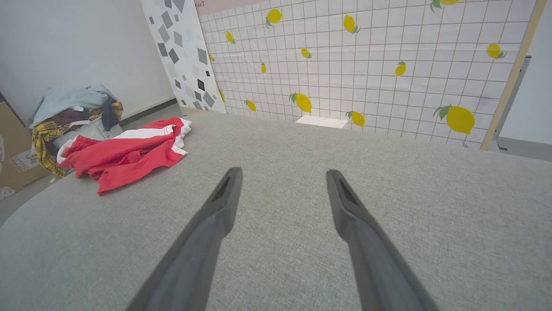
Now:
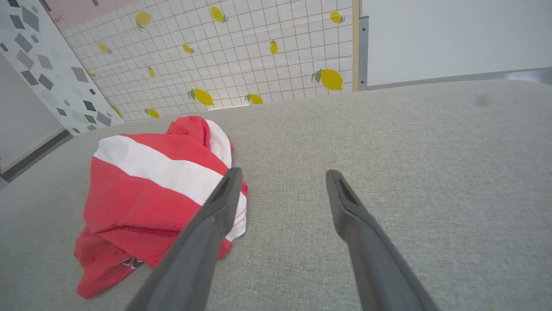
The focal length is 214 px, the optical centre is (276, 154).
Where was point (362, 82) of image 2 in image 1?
[495, 131]
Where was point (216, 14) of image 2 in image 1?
[348, 24]
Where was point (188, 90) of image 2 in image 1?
[291, 92]
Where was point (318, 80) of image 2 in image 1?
[442, 116]
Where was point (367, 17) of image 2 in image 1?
[529, 58]
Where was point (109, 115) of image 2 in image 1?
[214, 97]
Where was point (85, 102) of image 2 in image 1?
[199, 80]
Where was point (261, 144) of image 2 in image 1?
[414, 198]
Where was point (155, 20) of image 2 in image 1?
[284, 21]
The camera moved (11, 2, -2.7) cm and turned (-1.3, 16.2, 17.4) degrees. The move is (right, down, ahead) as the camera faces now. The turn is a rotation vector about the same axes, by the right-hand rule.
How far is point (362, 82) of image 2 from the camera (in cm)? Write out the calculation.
Same point in image 1: (495, 131)
Lens distortion: too large to triangulate
Depth by eye: about 98.2 cm
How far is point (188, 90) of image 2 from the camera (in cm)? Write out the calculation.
Same point in image 1: (291, 92)
Lens distortion: small
With the camera's turn undone = (291, 92) rotated by (1.3, -16.2, -17.4) degrees = (210, 92)
Parallax in x = 210 - 188 = 22 px
Pixels from centre = 210 - 276 = -66 px
Depth = (focal length * move right - pixels from centre * move ahead) / parallax = (214 * 11 - (-66) * (-2.7)) / 22 = (2354 - 178.2) / 22 = 2175.8 / 22 = 98.9 cm
